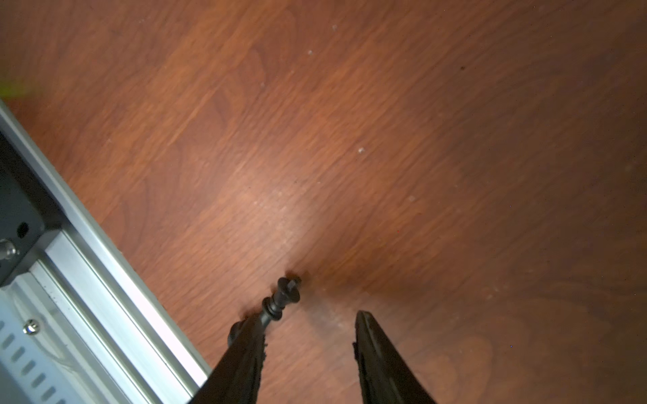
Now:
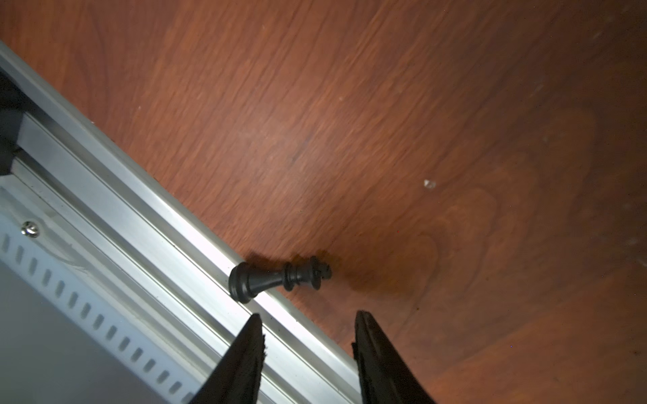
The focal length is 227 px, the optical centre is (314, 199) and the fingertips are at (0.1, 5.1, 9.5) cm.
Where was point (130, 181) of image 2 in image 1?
[132, 292]
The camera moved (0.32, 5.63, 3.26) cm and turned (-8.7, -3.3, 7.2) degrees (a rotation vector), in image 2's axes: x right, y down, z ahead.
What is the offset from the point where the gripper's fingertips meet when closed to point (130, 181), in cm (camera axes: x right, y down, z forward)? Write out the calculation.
Same point in image 1: (132, 292)
Lens distortion: small, but non-square pixels can throw off triangulation
Depth by eye: about 12.0 cm
Right of the camera = (x - centre x) * depth / focal length = (130 - 314) * 12.0 / 227 = -9.7 cm
Down from the camera = (y - centre y) * depth / focal length = (181 - 199) * 12.0 / 227 = -1.0 cm
From the fingertips = (right, down, depth) - fingertips = (-9.7, -1.0, 12.0) - (0.1, 5.1, 9.5) = (-9.8, -6.1, 2.5) cm
Between the fingers? no
